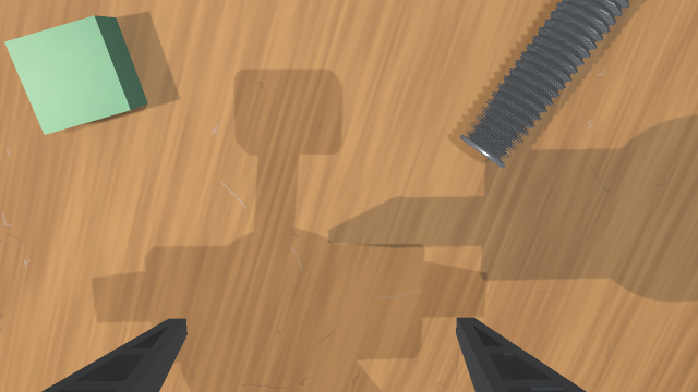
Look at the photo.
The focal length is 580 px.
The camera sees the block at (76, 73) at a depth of 19.2 centimetres.
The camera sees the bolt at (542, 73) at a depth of 19.0 centimetres.
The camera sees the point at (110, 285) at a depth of 23.4 centimetres.
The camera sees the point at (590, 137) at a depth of 22.5 centimetres.
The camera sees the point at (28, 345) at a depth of 23.9 centimetres.
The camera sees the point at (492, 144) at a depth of 19.9 centimetres.
